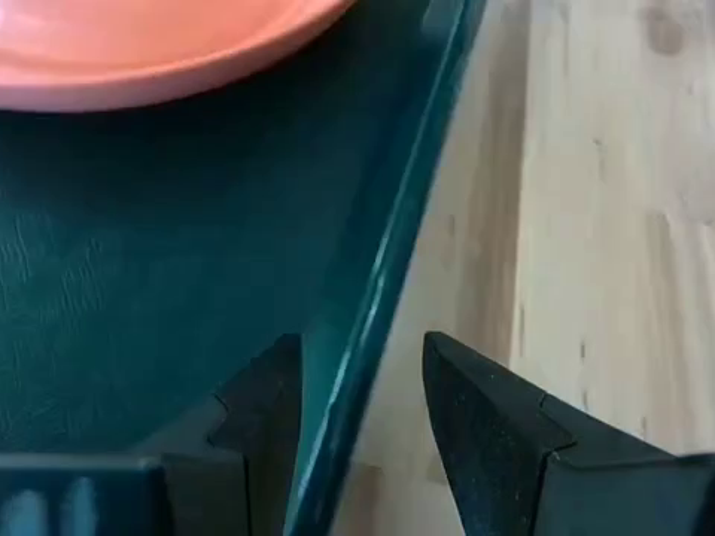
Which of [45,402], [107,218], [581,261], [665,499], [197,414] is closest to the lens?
[665,499]

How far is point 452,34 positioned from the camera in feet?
0.69

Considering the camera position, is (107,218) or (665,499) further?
(107,218)

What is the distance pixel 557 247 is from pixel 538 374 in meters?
0.05

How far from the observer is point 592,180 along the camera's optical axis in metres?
0.19

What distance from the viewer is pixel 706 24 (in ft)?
0.81

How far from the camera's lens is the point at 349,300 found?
0.15 m

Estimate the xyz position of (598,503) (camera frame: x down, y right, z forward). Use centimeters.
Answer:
(2.5, 2.5, 5.2)

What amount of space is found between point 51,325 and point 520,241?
15.5cm

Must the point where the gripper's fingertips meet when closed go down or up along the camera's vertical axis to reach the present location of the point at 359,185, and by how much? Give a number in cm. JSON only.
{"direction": "up", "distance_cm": 4.9}

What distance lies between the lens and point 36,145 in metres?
0.16

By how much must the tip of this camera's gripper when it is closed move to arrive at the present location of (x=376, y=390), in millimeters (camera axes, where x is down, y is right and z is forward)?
(16, 3, 34)

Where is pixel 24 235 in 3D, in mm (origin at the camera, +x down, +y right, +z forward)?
(-10, -105, 145)

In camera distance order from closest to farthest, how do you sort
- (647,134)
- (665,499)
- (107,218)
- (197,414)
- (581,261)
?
(665,499) → (197,414) → (107,218) → (581,261) → (647,134)

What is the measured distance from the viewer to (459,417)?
86 mm

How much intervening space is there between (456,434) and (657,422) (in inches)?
4.01

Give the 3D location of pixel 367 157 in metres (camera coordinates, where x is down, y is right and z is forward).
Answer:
(-0.040, 0.003, 0.177)

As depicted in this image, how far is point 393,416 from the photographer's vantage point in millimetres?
142

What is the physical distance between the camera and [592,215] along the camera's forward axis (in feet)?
0.61

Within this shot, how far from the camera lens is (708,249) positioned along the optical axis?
0.610ft

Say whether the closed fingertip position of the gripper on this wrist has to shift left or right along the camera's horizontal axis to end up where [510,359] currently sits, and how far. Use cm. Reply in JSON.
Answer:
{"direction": "right", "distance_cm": 4.5}

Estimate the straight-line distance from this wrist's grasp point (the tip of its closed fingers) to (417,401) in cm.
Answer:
4.3

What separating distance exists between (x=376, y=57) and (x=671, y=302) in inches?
5.65

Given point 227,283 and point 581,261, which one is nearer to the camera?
point 227,283

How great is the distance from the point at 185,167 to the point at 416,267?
0.09 m

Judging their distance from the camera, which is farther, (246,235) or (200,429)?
(246,235)

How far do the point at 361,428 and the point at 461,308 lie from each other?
51 millimetres
